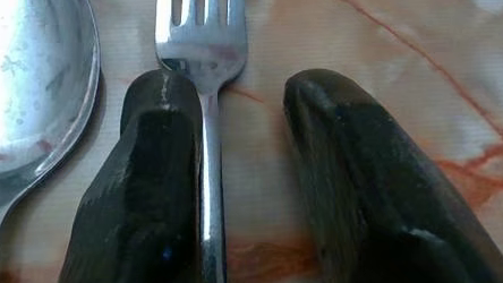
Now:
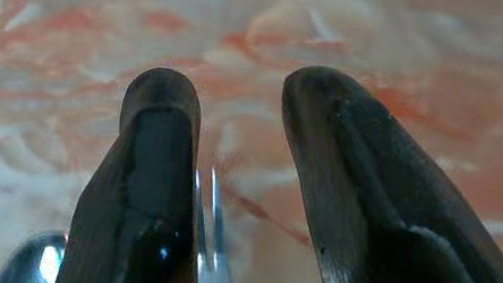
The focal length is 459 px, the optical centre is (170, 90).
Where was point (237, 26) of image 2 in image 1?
out of view
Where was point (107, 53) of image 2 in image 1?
out of view
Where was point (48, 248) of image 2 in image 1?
out of view
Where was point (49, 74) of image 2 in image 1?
out of view
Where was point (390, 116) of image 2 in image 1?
on the gripper
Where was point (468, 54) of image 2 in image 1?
out of view
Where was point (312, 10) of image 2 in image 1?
out of view
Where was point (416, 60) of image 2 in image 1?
out of view
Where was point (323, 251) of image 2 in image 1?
on the gripper
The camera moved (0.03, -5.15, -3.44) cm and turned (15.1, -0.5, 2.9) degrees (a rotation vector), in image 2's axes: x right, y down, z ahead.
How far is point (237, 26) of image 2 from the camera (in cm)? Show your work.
Same point in image 1: out of view, so can't triangulate
Estimated depth ≈ 27.0 cm
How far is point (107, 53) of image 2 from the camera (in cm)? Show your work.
Same point in image 1: out of view, so can't triangulate
Estimated depth ≈ 25.2 cm
